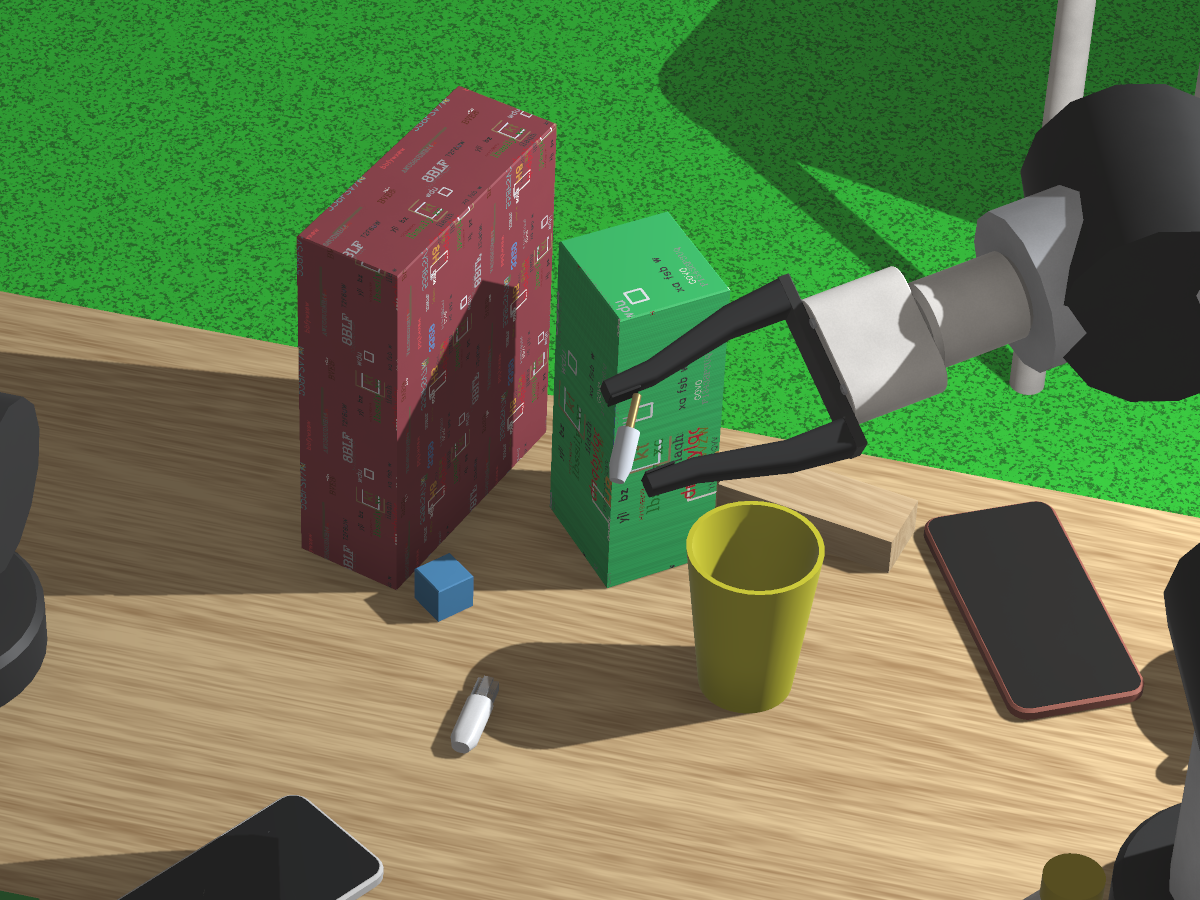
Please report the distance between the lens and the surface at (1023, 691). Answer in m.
2.30
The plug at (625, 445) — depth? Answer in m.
1.93
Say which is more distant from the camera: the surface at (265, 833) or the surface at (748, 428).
surface at (748, 428)
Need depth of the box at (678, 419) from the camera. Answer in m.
2.31
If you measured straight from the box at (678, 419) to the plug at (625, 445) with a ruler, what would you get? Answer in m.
0.38
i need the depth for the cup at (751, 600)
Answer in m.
2.23
